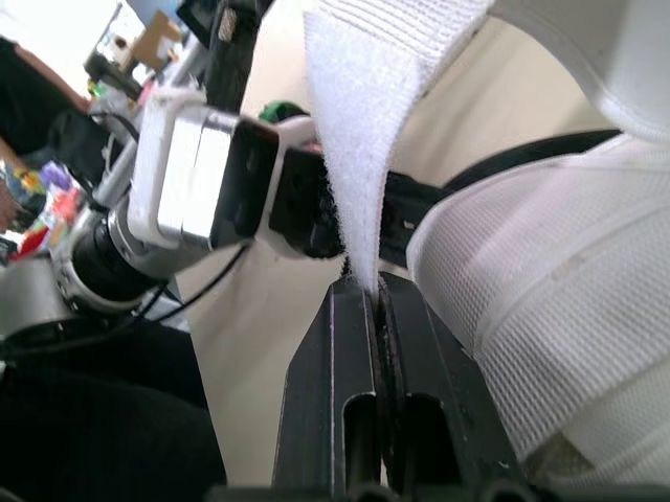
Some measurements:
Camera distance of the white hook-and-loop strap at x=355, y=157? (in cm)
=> 7.4 cm
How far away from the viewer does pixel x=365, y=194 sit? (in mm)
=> 75 mm
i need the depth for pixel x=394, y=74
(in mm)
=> 67 mm
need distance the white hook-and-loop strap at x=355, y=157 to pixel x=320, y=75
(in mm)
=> 16 mm
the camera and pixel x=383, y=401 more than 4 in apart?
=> no
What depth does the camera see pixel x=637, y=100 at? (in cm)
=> 8.5 cm
